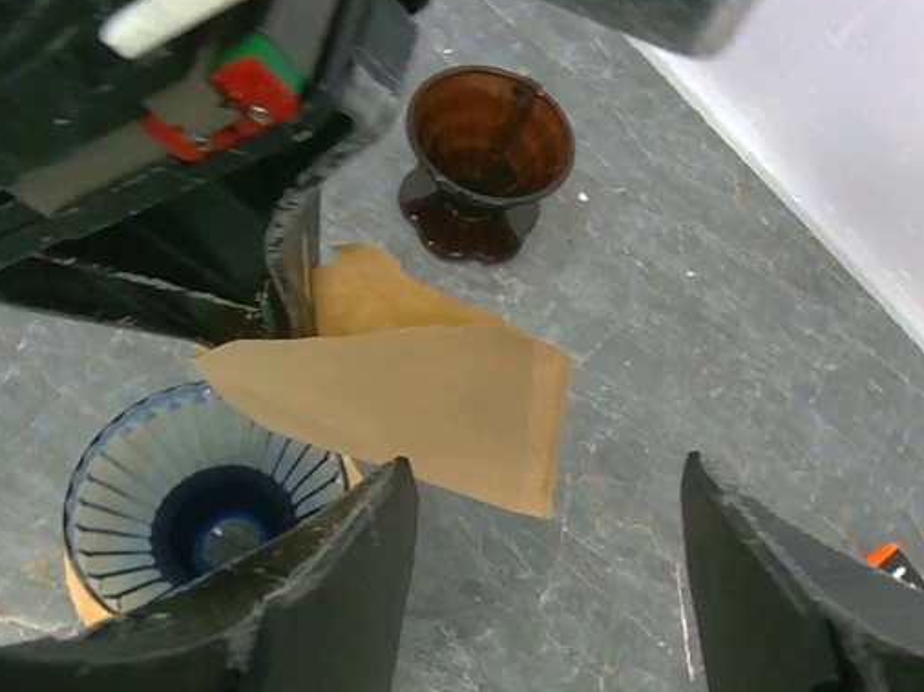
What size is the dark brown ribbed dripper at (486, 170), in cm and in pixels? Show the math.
True span ≈ 12.3 cm
Edge pixels: (478, 259), (496, 68)
Span in pixels = √((496 − 478)² + (259 − 68)²) = 192 px
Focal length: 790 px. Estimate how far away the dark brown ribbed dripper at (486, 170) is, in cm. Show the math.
Depth = focal length × true span ÷ span in pixels = 790 × 12.3 ÷ 192 = 50.6 cm
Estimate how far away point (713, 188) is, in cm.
62.9
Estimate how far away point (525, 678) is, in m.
0.444
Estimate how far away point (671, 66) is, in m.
0.666
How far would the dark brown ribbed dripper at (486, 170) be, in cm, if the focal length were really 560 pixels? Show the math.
Depth = focal length × true span ÷ span in pixels = 560 × 12.3 ÷ 192 = 35.9 cm
